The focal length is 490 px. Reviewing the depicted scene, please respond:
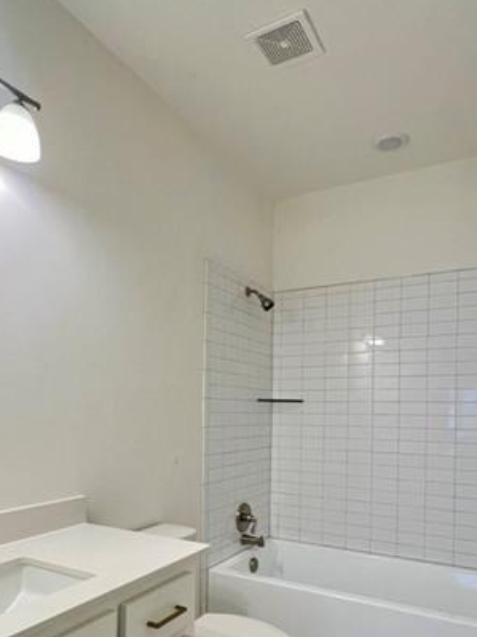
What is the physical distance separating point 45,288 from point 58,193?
317 millimetres

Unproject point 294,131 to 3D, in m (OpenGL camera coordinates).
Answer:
(0.25, 0.82, -2.50)

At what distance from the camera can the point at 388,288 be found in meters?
2.85

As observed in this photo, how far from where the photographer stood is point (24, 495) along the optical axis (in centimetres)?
137

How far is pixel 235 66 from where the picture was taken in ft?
6.80

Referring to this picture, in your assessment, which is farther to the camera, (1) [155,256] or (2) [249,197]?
(2) [249,197]

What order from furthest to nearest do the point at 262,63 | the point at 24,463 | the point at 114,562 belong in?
the point at 262,63
the point at 24,463
the point at 114,562

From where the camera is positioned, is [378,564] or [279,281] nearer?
[378,564]

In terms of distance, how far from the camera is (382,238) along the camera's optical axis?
115 inches

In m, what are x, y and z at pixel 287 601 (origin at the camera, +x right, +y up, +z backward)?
(0.23, -1.32, -2.08)

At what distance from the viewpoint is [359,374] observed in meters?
2.84

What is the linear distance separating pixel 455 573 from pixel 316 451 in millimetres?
966

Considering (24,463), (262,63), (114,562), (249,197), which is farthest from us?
(249,197)

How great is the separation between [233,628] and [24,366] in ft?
3.99

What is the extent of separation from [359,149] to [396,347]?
1.02 m

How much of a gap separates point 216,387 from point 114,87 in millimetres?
1306

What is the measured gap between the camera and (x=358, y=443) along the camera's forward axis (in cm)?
276

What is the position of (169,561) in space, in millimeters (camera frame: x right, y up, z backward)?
(-176, -626, -1154)

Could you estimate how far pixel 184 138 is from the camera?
2406 mm

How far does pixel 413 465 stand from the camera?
2.59m

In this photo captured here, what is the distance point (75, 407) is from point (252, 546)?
4.89 ft

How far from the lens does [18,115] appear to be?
1447 millimetres

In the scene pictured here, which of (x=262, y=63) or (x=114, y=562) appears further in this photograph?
(x=262, y=63)
